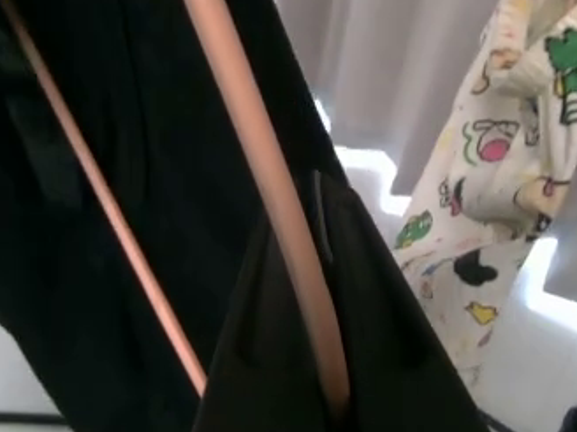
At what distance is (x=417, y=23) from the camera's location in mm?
1065

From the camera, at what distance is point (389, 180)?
4.419 ft

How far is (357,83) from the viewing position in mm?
1285

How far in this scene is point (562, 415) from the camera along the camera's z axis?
1.130 meters

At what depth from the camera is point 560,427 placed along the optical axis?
3.676 ft

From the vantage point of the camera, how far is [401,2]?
1.061 meters
